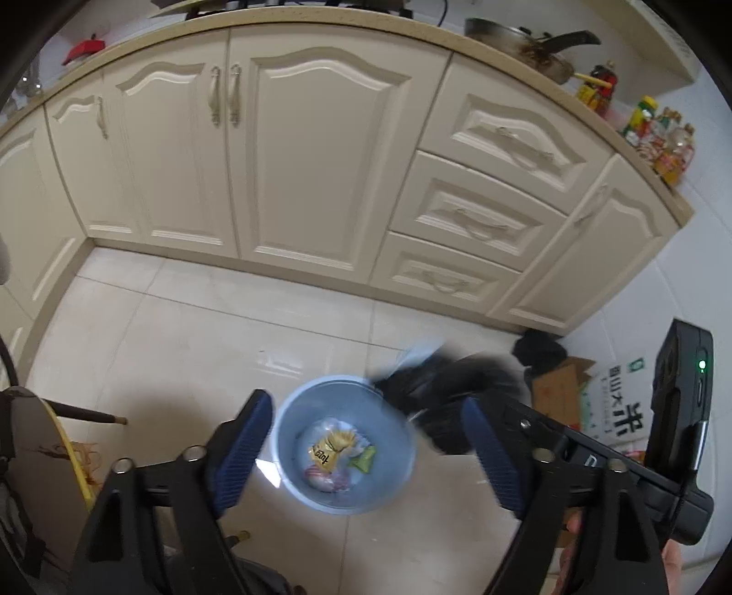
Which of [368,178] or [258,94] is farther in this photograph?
[368,178]

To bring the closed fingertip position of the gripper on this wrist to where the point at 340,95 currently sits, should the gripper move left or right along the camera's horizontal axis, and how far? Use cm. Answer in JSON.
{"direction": "left", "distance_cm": 4.1}

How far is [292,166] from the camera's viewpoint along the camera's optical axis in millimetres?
467

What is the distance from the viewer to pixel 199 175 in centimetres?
48.2

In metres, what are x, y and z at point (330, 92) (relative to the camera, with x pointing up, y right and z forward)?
(0.347, -0.056, 0.340)

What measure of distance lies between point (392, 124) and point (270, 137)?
0.210 m

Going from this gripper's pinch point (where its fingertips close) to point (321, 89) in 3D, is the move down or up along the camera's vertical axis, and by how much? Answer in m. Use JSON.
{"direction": "up", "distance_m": 0.386}

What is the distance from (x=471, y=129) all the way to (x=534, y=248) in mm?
298

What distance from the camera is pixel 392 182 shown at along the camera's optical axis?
1.564ft

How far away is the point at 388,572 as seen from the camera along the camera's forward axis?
47.3 cm

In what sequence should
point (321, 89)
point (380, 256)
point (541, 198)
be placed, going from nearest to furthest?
point (321, 89)
point (541, 198)
point (380, 256)

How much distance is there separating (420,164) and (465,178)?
0.082 meters

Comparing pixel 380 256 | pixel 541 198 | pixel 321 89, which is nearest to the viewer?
pixel 321 89

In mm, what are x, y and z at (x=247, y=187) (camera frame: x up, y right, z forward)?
(270, -242, 512)

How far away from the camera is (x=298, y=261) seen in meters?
0.675

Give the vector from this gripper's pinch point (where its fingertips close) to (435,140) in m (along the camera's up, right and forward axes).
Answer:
(0.323, 0.108, 0.263)

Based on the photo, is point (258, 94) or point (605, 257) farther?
point (605, 257)

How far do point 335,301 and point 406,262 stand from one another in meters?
0.231

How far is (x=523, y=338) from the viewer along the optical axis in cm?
84.3

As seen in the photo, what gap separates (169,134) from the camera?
0.387m

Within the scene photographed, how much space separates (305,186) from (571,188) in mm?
500

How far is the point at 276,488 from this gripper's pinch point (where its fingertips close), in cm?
56.8

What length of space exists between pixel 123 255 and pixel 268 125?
70.9cm

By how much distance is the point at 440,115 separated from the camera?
0.352 meters

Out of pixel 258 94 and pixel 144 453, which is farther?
pixel 144 453

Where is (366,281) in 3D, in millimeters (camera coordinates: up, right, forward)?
(99, -4, 721)

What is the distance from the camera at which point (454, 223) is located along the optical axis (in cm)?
53.2
